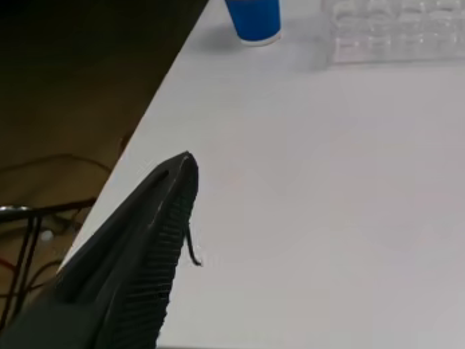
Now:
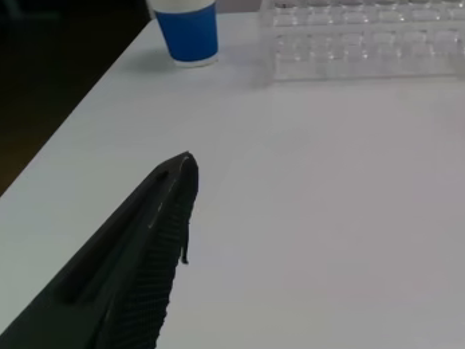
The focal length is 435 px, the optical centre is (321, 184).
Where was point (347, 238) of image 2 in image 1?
[399, 224]
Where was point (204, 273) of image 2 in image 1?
[279, 251]
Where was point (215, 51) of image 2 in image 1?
[278, 30]
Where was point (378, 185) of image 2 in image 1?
[428, 175]
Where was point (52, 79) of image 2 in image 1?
[113, 27]
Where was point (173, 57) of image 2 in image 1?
[239, 36]
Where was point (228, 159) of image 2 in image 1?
[294, 144]
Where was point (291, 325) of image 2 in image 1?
[351, 299]
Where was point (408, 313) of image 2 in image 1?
[448, 294]
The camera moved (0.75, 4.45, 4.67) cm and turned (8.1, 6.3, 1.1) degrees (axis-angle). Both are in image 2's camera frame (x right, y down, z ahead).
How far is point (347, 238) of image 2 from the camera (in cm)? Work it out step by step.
In image 1: (399, 224)
Lens distortion: small
Without the rotation = (399, 224) rotated by (-8.1, -6.3, -1.1) degrees = (353, 285)
Disparity in y = 285 - 238 = 47 px
Pixels from centre = 285 - 184 = 101 px
Depth = (focal length · move down - pixels from centre · move ahead) / disparity = (435 · 4.45 - 101 · 4.67) / 47 = (1935.75 - 471.67) / 47 = 1464.08 / 47 = 31.2 cm
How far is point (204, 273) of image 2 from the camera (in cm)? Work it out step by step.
In image 1: (279, 251)
Lens distortion: small
Without the rotation = (279, 251) rotated by (-8.1, -6.3, -1.1) degrees = (230, 319)
Disparity in y = 319 - 273 = 46 px
Pixels from centre = 319 - 184 = 135 px
Depth = (focal length · move down - pixels from centre · move ahead) / disparity = (435 · 4.45 - 135 · 4.67) / 46 = (1935.75 - 630.45) / 46 = 1305.3 / 46 = 28.4 cm
